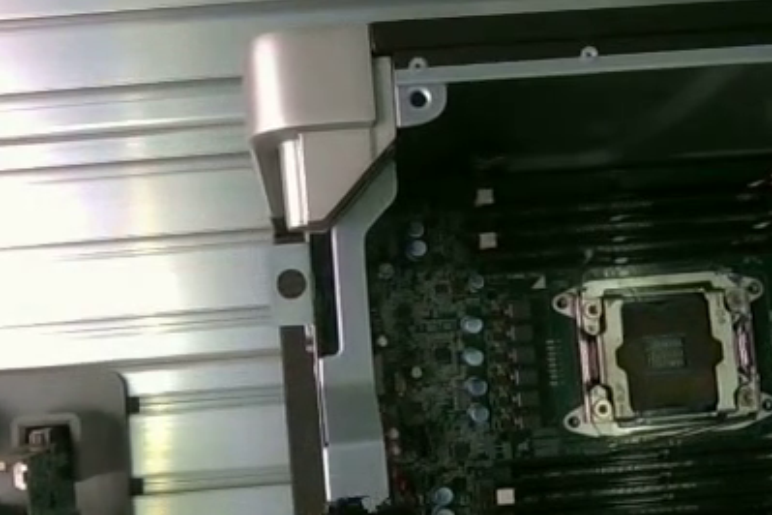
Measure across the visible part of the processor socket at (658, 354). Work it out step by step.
Real size ≈ 8.2 cm
Edge pixels: (582, 361), (753, 346)
Apparent size = sqrt((753 - 582)^2 + (361 - 346)^2) = 172 px
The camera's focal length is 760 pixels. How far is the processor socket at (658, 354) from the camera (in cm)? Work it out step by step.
Distance from the camera = focal length * real size / apparent size = 760 * 8.2 / 172 = 36.2 cm
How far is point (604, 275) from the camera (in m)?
0.36
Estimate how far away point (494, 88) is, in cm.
22.9
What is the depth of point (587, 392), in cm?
35.6
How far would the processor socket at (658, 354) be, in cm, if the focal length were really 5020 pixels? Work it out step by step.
Distance from the camera = focal length * real size / apparent size = 5020 * 8.2 / 172 = 239.3 cm
